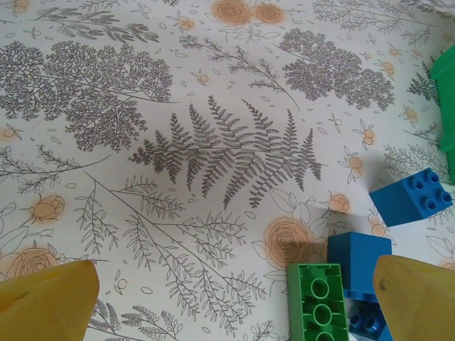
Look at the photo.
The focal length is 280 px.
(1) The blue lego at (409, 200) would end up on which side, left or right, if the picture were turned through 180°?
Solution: left
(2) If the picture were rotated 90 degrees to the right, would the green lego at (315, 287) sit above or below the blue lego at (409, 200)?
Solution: above
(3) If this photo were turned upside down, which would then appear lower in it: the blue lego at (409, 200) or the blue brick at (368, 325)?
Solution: the blue lego
